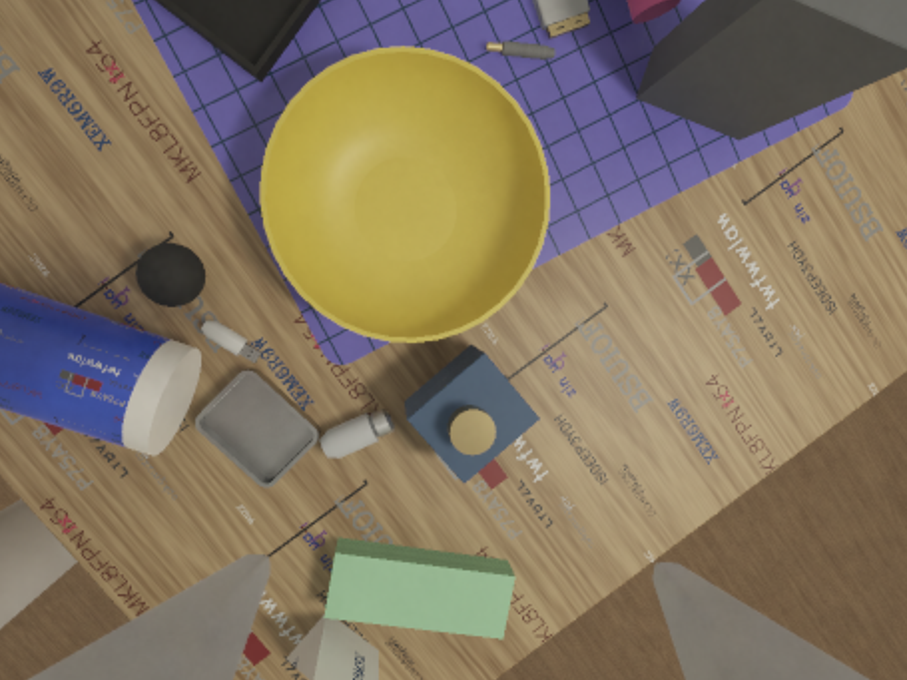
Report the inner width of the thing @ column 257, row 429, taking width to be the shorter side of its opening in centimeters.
5 centimetres
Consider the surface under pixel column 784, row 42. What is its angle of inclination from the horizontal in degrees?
90°
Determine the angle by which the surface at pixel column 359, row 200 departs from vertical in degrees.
88°
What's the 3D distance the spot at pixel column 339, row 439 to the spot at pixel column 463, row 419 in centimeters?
10 centimetres
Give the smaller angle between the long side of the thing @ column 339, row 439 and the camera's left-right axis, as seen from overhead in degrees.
23°
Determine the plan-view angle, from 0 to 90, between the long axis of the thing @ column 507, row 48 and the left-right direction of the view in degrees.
4°
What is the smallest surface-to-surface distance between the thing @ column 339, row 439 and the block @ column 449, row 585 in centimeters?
6 centimetres
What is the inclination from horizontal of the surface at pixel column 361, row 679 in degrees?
90°
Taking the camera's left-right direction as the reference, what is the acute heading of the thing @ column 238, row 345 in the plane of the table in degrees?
33°
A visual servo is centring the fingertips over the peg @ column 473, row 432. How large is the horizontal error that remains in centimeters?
4 centimetres
